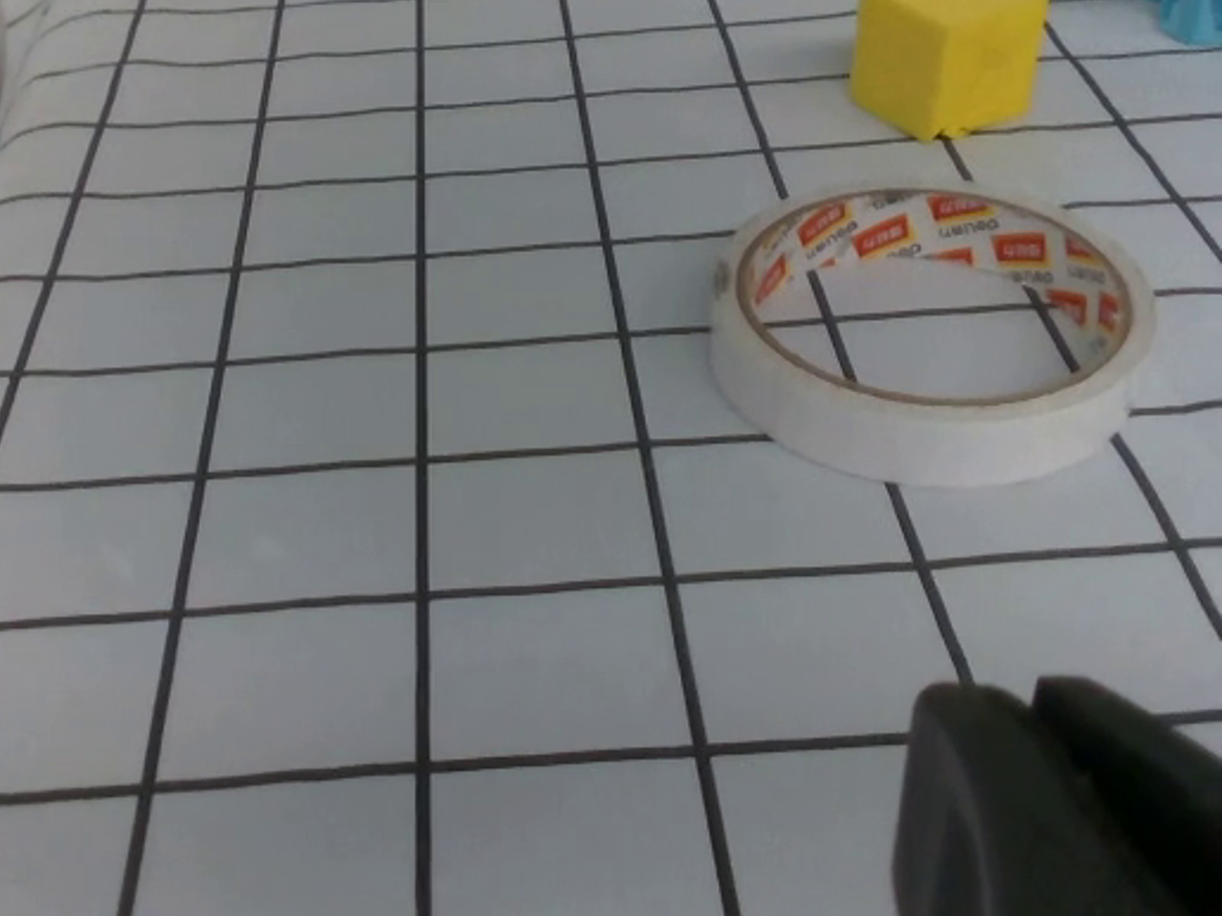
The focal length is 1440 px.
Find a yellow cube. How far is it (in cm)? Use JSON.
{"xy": [947, 46], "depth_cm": 38.8}
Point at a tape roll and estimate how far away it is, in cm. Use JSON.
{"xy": [926, 331], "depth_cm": 34.2}
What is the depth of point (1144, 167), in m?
0.393
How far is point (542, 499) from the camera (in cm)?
30.6
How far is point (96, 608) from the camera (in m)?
0.289
